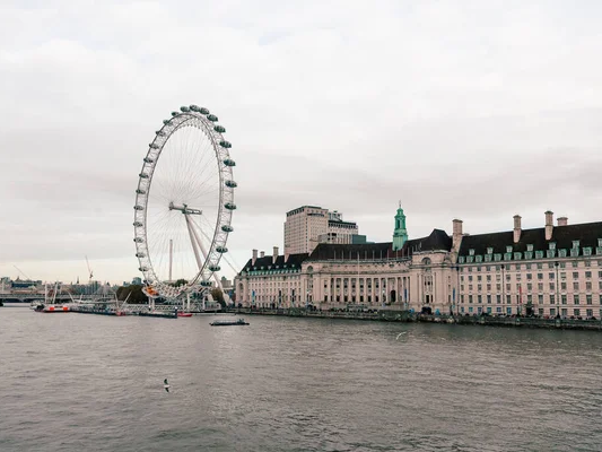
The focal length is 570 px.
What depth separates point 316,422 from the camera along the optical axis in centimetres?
2938

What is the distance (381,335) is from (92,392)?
50.0 metres

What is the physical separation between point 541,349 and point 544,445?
122 feet

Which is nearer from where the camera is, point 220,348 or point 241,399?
point 241,399

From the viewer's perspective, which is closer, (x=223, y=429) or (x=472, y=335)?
(x=223, y=429)

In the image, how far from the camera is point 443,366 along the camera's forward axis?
153ft

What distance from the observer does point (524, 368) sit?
45654mm

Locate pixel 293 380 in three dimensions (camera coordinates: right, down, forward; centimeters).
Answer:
(-57, 1105, 4074)

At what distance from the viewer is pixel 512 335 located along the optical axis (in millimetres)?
80383

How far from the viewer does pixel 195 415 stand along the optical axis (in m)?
30.8

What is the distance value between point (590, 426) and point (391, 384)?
13125 mm

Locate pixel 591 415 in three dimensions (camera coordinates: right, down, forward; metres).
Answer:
(15.46, 10.10, 30.64)

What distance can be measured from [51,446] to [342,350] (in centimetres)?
3680

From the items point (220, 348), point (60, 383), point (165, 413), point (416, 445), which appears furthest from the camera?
point (220, 348)

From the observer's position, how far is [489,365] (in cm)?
4743

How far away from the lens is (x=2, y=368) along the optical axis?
45948 mm

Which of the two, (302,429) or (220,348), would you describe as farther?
(220,348)

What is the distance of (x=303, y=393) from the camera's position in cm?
3604

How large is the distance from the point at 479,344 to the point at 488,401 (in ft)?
111

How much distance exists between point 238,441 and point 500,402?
1622cm

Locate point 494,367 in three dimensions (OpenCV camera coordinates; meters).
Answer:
(15.55, 11.44, 46.17)

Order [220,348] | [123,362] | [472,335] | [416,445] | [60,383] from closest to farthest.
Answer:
1. [416,445]
2. [60,383]
3. [123,362]
4. [220,348]
5. [472,335]

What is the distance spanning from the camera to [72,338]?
75.6 metres
